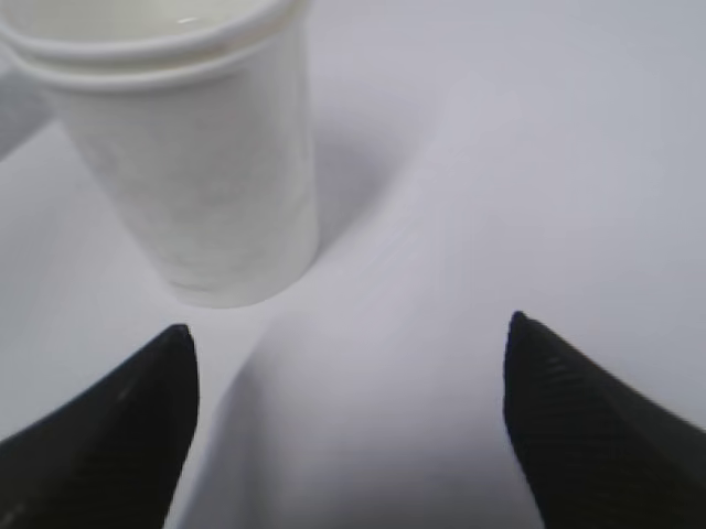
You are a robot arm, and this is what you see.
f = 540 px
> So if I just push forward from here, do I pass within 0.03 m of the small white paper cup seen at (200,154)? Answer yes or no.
no
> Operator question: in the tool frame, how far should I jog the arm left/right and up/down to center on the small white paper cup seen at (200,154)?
Go 0.031 m left and 0.043 m up.
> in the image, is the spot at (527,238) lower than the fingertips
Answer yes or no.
No.
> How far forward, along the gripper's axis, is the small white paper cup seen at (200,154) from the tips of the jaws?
That'd be 0.012 m.
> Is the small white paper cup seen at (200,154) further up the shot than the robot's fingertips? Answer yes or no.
Yes.
